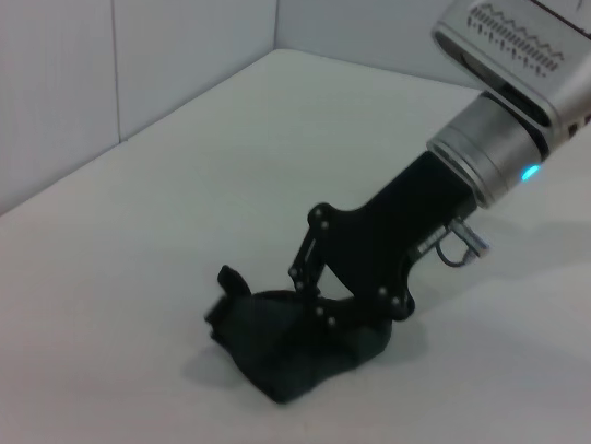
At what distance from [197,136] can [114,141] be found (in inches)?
3.46

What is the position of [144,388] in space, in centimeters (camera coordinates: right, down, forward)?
(-9.1, 10.1, 40.6)

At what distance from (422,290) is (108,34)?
0.361m

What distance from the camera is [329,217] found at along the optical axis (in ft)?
1.357

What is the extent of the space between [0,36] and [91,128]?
14.3 centimetres

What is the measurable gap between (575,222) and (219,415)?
40.9 centimetres

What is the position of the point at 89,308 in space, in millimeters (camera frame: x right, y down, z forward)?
(-142, 60, 461)

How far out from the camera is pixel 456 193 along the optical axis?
1.307 feet

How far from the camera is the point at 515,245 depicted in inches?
23.27

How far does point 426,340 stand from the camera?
47.1 cm

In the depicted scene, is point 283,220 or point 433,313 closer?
point 433,313

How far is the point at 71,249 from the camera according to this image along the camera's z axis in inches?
20.30

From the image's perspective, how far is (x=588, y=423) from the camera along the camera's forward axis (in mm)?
421

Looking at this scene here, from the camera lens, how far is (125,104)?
0.665 metres

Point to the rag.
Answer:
(295, 341)

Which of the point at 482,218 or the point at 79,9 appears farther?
the point at 482,218

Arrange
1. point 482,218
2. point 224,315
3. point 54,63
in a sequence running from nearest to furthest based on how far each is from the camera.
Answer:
1. point 224,315
2. point 54,63
3. point 482,218

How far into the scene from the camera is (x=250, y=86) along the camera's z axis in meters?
0.843
